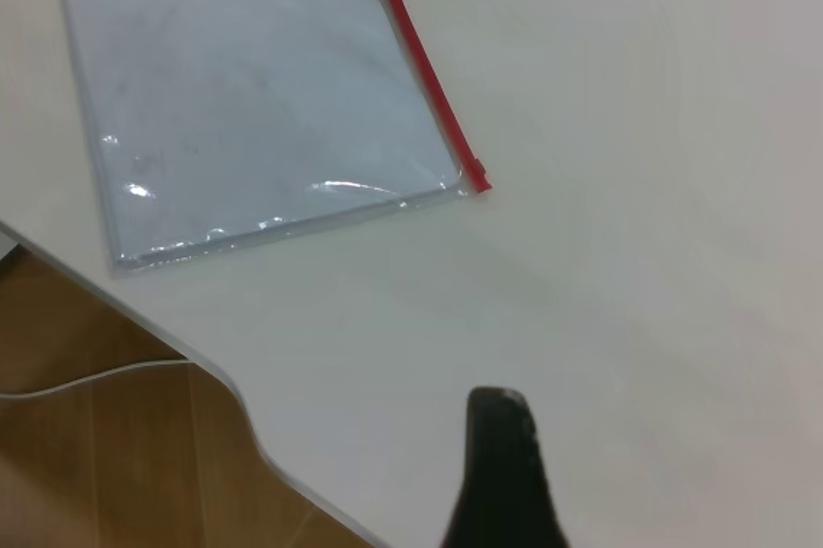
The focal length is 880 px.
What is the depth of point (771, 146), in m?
0.600
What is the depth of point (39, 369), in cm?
131.5
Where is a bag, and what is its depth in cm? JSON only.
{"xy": [246, 71], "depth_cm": 60.2}
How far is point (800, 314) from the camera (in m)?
0.534
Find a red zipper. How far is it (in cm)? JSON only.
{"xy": [420, 57], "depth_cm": 61.9}
